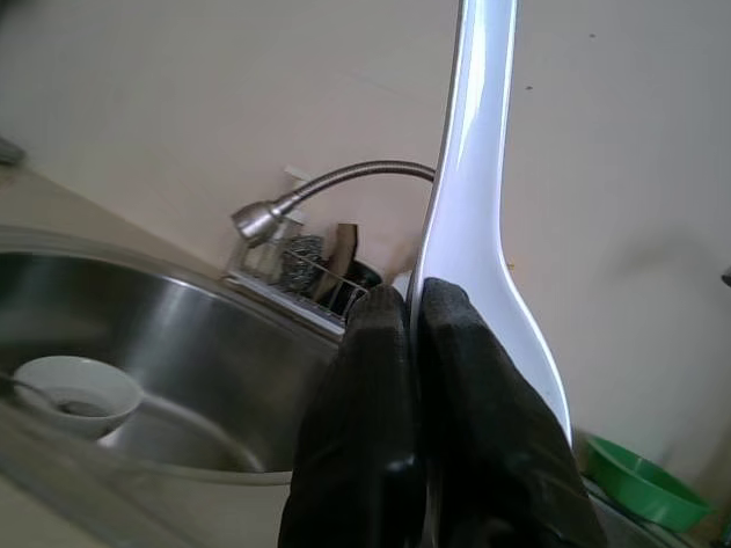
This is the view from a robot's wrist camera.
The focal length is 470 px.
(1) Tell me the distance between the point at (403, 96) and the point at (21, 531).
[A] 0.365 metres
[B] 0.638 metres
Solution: B
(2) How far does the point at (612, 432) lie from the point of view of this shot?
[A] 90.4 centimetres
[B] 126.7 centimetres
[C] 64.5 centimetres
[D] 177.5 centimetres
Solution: C
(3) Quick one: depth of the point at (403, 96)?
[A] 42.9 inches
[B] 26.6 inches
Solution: B
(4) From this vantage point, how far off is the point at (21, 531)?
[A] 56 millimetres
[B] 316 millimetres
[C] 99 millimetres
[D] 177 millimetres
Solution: D
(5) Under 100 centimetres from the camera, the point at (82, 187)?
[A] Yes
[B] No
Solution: A
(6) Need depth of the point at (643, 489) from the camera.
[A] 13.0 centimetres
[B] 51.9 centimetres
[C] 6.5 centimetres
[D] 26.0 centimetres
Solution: B
